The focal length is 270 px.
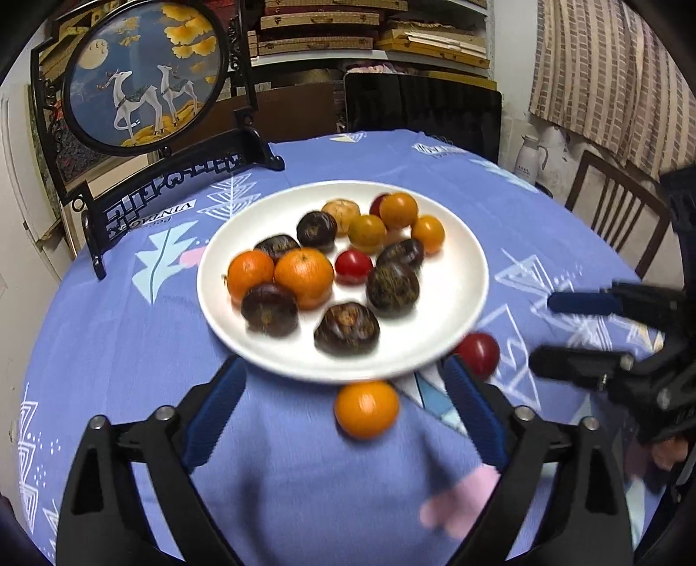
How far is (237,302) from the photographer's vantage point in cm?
19.6

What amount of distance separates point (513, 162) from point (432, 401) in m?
1.692

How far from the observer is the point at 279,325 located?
18.4 centimetres

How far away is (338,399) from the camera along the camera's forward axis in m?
0.144

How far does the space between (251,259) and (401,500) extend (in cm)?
19.4

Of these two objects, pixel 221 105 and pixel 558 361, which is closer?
pixel 558 361

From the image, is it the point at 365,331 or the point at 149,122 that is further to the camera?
the point at 149,122

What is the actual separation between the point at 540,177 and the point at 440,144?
109.8cm

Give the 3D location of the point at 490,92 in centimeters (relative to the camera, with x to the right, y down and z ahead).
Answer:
(84.1, -111.3, 106.7)

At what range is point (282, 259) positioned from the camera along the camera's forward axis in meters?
0.199

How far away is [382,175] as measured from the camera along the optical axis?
16.76 inches

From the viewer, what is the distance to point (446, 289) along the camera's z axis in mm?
224

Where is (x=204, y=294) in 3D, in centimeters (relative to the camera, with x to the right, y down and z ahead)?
(-11.0, 0.7, 18.9)

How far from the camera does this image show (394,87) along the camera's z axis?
0.973 m

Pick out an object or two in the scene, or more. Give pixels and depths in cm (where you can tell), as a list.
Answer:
- wooden chair (617, 217)
- white plate (460, 300): 20.5 cm
- black stand (144, 73)
- dark red fruit (478, 354): 15.0 cm
- white jug (528, 158): 105.1 cm

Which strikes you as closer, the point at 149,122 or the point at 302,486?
the point at 302,486

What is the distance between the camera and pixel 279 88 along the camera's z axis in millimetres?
917

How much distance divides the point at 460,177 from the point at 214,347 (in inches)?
17.61
